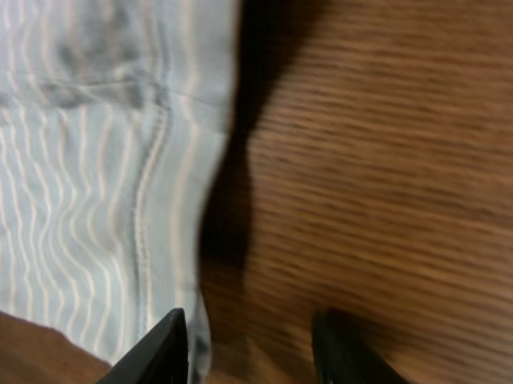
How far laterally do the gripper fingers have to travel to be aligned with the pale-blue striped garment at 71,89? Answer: Left: 5.5 cm
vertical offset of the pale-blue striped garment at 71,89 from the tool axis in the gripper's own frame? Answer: Up: 5.7 cm
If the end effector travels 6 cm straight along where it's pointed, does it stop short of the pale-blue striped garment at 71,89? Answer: No
